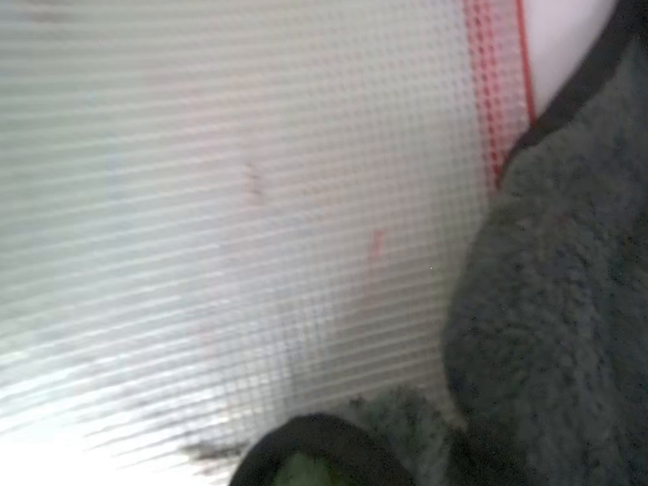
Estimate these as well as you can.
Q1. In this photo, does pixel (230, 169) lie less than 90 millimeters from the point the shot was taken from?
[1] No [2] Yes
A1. [1] No

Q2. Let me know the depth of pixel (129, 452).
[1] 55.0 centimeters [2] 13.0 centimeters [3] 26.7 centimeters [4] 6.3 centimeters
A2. [2] 13.0 centimeters

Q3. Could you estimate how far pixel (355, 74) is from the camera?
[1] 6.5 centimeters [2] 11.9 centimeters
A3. [2] 11.9 centimeters

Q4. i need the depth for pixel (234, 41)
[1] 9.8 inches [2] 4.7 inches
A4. [2] 4.7 inches

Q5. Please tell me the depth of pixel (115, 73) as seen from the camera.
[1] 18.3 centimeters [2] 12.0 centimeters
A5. [2] 12.0 centimeters

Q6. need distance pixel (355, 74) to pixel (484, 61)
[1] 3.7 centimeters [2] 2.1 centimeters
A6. [1] 3.7 centimeters

